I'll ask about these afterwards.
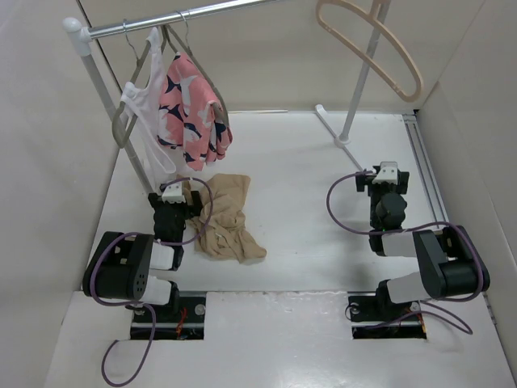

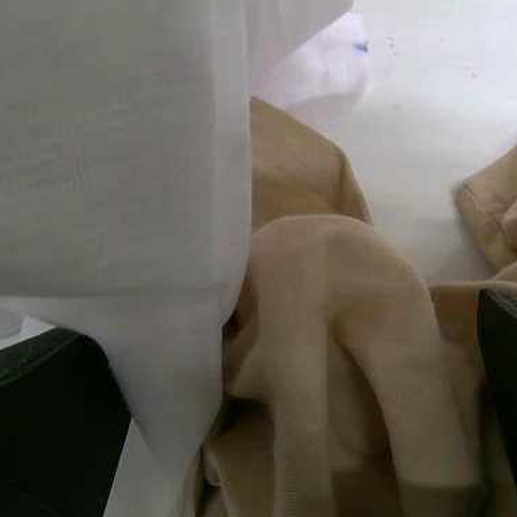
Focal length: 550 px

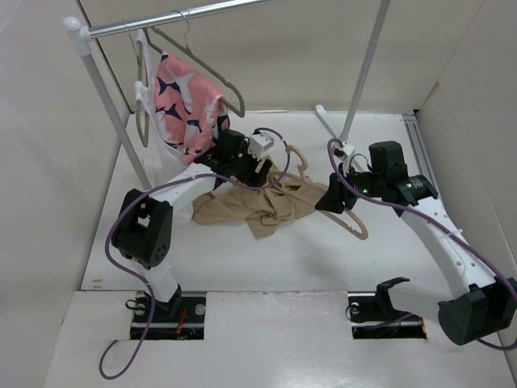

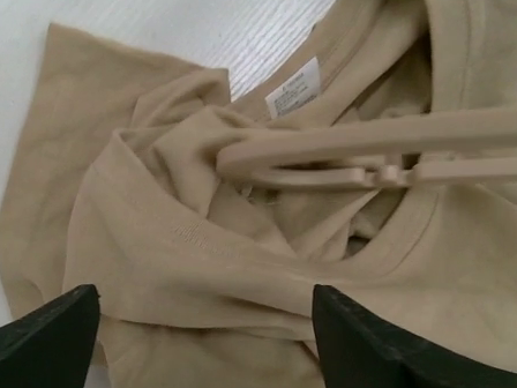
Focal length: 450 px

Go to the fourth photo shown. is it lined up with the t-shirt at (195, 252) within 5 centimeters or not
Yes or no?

yes

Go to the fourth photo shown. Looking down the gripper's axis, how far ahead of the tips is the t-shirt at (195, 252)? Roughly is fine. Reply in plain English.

Estimated 3 centimeters.

